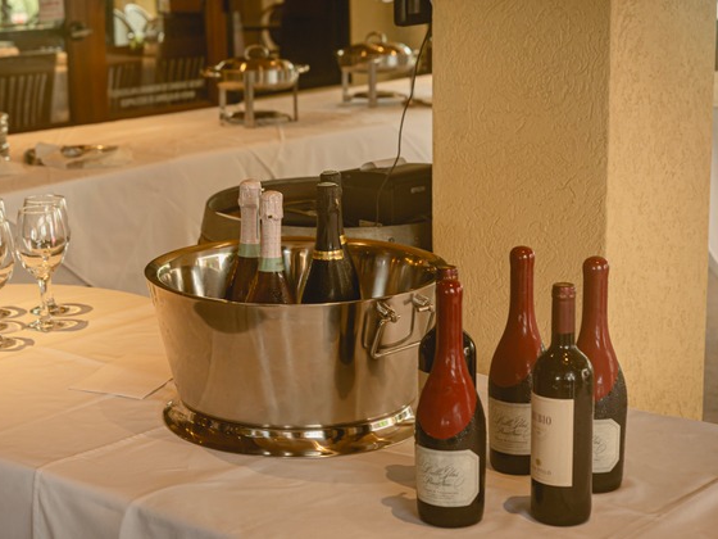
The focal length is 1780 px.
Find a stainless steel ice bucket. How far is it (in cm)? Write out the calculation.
Pixel: (294, 353)
Edges: (168, 356), (414, 348)
Span in pixels = √((414 − 168)² + (356 − 348)²) = 246 px
True span ≈ 33.0 cm
Depth = focal length × true span / span in pixels = 1780 × 33.0 / 246 = 238.8 cm
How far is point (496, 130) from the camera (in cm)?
292.3
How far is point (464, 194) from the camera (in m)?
2.993
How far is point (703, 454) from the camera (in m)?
2.341
